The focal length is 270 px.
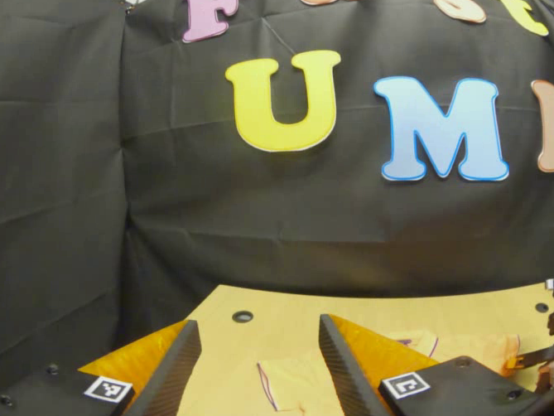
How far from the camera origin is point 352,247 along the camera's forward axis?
442 mm

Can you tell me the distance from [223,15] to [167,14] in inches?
6.25

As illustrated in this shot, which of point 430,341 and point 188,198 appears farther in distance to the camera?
point 188,198

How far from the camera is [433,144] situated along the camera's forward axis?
1.152ft

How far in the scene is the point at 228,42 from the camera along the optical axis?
408 millimetres

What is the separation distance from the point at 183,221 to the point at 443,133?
20.15 inches

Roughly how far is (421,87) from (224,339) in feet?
1.77

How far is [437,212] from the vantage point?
14.96 inches

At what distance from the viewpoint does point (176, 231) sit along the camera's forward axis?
1.713 ft

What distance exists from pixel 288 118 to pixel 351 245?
265 mm

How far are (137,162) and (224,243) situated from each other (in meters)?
0.28

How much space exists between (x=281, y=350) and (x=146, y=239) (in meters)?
0.40

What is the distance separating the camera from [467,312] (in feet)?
1.13

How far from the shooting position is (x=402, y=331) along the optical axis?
0.34 meters

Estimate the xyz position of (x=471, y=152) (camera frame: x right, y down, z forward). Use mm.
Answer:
(316, -98, 333)

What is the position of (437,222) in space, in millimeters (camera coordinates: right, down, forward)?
(269, 29, 384)

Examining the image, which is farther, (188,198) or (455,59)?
(188,198)

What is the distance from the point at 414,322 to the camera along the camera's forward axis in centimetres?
35.4

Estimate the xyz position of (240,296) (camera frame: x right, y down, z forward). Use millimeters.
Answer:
(-69, 196, 486)

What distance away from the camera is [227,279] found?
1.702 ft
